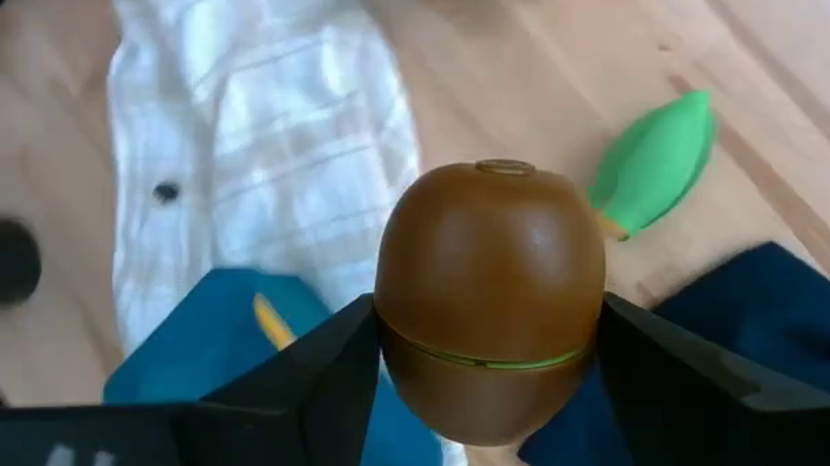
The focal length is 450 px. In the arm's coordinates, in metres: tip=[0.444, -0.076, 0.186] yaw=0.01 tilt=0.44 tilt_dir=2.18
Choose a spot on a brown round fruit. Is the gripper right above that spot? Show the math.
Brown round fruit: pixel (490, 298)
Spot straight below the gripper: (492, 313)
Error right in the picture: about 0.004 m
Error up in the picture: about 0.007 m
Picture right, in the arm's axes = (cos(yaw), sin(yaw)) = (cos(0.01), sin(0.01)) = (1.000, 0.010)
Picture up, in the arm's axes = (-sin(yaw), cos(yaw)) = (-0.010, 1.000)
Move = error right * picture right + error up * picture up = 0.004 * (1.000, 0.010) + 0.007 * (-0.010, 1.000) = (0.004, 0.007) m
New position = tip + move = (0.444, -0.076) + (0.004, 0.007) = (0.448, -0.069) m
Distance to move = sqrt(0.004^2 + 0.007^2) = 0.008 m
Lined up (within 0.02 m)? 0.008 < 0.02, so yes
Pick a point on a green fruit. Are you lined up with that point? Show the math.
Green fruit: pixel (655, 159)
Spot straight below the gripper: (492, 313)
Error right in the picture: about 0.062 m
Error up in the picture: about 0.060 m
Picture right, in the arm's axes = (cos(yaw), sin(yaw)) = (cos(0.01), sin(0.01)) = (1.000, 0.010)
Picture up, in the arm's axes = (-sin(yaw), cos(yaw)) = (-0.010, 1.000)
Move = error right * picture right + error up * picture up = 0.062 * (1.000, 0.010) + 0.060 * (-0.010, 1.000) = (0.061, 0.061) m
New position = tip + move = (0.444, -0.076) + (0.061, 0.061) = (0.505, -0.015) m
Distance to move = sqrt(0.061^2 + 0.061^2) = 0.086 m
Lined up (within 0.02 m)? 0.086 >= 0.02, so no
